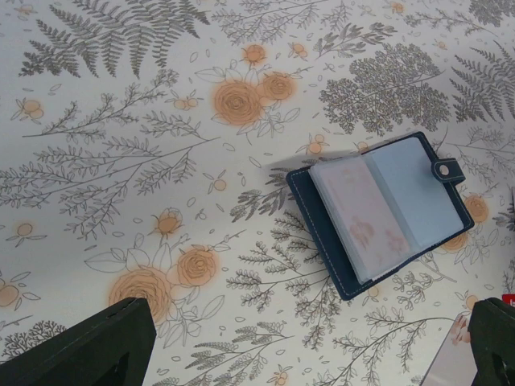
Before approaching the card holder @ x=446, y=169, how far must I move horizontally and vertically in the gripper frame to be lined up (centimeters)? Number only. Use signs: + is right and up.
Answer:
[12.0, -4.1]
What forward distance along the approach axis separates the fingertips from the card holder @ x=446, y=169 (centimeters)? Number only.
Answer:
21.9
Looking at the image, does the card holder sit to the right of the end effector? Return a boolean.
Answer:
true
